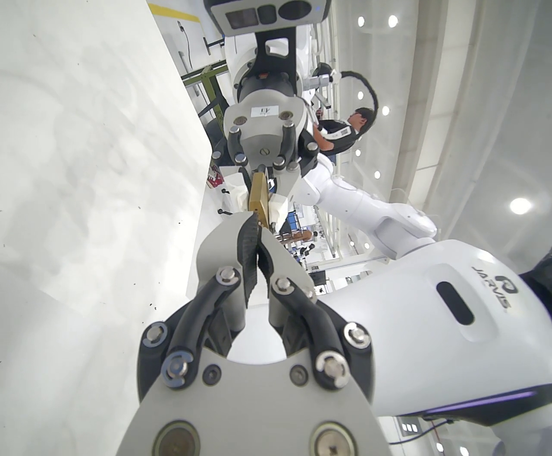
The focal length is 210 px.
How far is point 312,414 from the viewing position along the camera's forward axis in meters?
0.050

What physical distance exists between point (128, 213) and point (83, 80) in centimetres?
15.8

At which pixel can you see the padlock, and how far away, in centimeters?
[258, 196], 13.2 centimeters

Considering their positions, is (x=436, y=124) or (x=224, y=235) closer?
(x=224, y=235)

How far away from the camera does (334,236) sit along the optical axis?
211.56 inches

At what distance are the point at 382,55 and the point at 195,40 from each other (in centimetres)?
333.7

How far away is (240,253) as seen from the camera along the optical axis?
0.099 metres

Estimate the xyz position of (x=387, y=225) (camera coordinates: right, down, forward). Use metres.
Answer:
(0.309, -0.011, 0.496)

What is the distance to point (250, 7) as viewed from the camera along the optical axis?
0.379 ft

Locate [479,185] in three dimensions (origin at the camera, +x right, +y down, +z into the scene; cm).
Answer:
(313.8, -63.2, 274.8)

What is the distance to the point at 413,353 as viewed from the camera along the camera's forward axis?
28.6 cm

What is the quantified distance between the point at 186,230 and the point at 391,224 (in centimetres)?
46.5

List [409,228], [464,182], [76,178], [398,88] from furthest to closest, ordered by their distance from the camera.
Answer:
[398,88] → [464,182] → [409,228] → [76,178]

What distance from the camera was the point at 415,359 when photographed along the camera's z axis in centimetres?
28.2

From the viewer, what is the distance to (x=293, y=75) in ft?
0.606

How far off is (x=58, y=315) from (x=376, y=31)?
5538 mm

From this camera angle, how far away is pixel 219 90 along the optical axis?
58.89 inches

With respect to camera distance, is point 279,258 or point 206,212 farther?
point 206,212
